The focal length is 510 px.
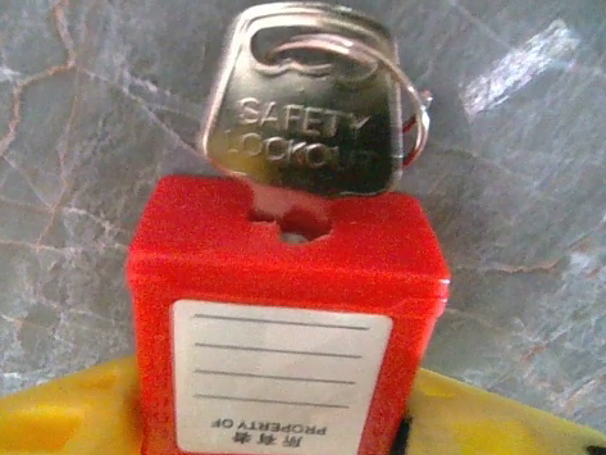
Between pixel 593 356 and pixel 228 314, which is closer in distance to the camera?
pixel 228 314

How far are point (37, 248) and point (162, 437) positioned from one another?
0.036 m

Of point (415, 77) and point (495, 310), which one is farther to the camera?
point (495, 310)

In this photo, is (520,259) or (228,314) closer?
(228,314)

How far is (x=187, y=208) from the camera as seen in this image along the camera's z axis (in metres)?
0.066

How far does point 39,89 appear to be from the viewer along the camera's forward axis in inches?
2.58

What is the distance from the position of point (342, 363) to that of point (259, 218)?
0.071 feet

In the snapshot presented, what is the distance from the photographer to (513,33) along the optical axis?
6.4 cm

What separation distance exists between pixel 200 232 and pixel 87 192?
24mm

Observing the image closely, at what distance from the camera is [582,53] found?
66 millimetres

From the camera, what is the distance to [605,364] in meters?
0.097

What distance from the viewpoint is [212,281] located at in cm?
6.0

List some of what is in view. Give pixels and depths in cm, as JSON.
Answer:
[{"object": "red padlock", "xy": [286, 337], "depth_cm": 6.5}, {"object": "key", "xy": [299, 119], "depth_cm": 6.1}]

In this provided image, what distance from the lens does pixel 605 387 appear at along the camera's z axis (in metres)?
0.101

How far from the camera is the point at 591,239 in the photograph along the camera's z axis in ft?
0.268

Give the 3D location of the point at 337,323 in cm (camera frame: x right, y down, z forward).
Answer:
(0.4, 1.2, 6.4)

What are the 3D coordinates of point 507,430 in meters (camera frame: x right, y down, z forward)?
(0.027, 0.027, 0.071)

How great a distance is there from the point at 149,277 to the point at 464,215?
48mm
